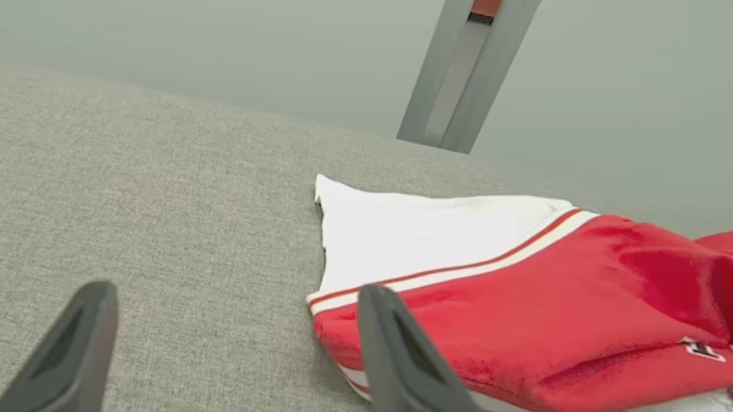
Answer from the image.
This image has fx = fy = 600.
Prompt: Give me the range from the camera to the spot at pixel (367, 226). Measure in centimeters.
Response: 31.1 centimeters

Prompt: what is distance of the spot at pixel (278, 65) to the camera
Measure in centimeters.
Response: 73.4 centimeters

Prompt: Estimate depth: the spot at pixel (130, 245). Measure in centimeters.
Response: 25.8 centimeters

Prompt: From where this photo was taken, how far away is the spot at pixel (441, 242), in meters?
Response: 0.303 meters

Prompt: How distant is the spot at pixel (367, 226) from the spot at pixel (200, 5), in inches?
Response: 19.0 inches

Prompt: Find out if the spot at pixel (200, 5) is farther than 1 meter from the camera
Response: no

